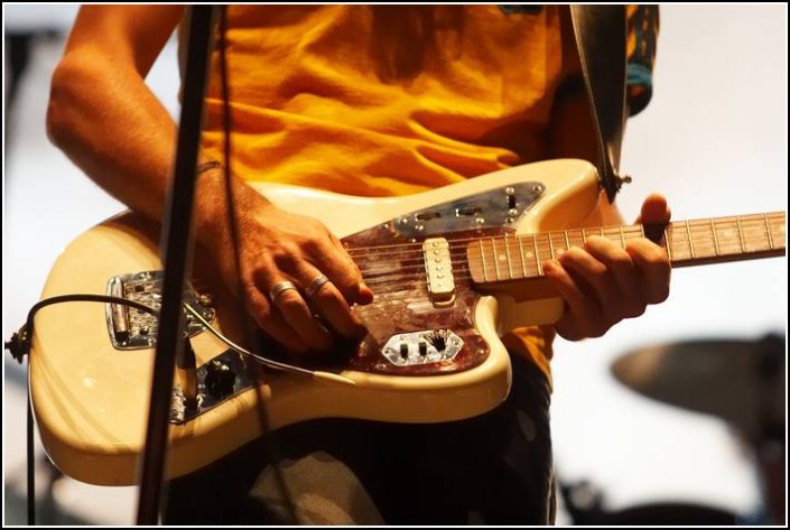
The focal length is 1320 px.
The estimated depth of the black trousers at (390, 472) from the camera is 115 centimetres.
The range from the camera to the electric guitar at (383, 373) is 110 centimetres.
From the lens, the spot at (474, 62) is about 141 centimetres away.
